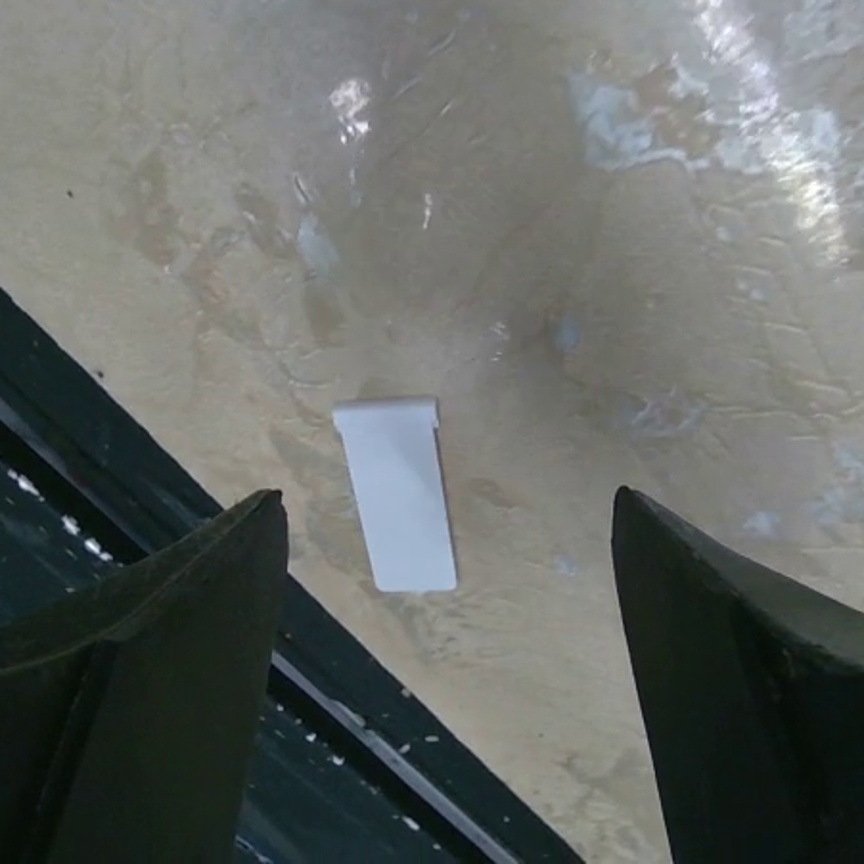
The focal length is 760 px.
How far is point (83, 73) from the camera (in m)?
0.157
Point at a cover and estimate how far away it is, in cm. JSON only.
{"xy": [399, 491], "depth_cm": 20.3}
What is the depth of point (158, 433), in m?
0.202
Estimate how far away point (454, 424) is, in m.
0.193
